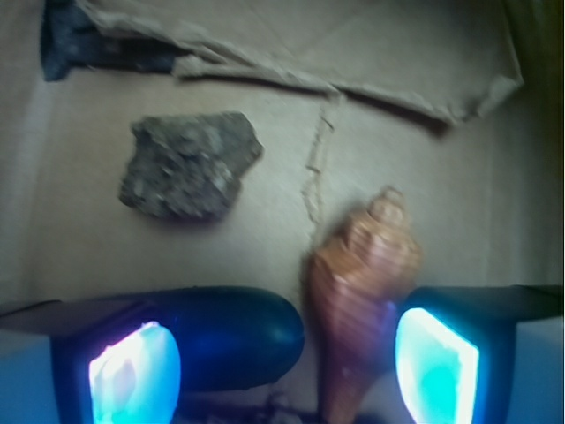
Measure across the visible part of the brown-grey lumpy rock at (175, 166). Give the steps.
True size ~ 3.5 cm
Opposite edges: (126, 166), (251, 166)
Size in the image = 251 - 126 = 125 px
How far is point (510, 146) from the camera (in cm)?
9.6
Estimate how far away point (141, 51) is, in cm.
9.0
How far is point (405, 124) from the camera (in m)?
0.097
